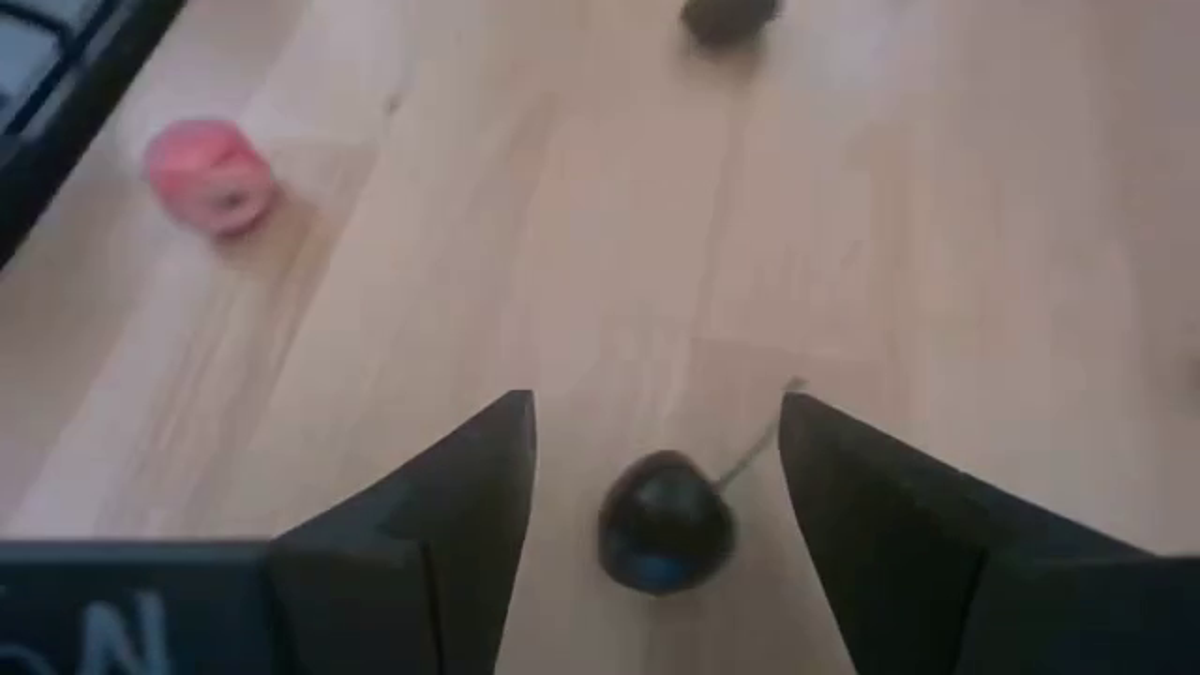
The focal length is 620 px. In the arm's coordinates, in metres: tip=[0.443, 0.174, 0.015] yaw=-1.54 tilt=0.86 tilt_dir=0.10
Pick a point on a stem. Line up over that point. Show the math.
Stem: at (749, 456)
Going straight down, the gripper lands at: (662, 447)
Gap right in the image ~ 0.017 m
Gap up in the image ~ 0.001 m
Image right, in the arm's axes = (cos(yaw), sin(yaw)) = (cos(-1.54), sin(-1.54)) = (0.031, -1.000)
Image up, in the arm's axes = (-sin(yaw), cos(yaw)) = (1.000, 0.031)
Move = gap right * image right + gap up * image up = 0.017 * (0.031, -1.000) + 0.001 * (1.000, 0.031) = (0.002, -0.017) m
Target = tip + move = (0.443, 0.174) + (0.002, -0.017) = (0.445, 0.157) m
Distance to move = sqrt(0.002**2 + (-0.017)**2) = 0.017 m
Already lined up (within 0.02 m)? 0.017 < 0.02, so yes
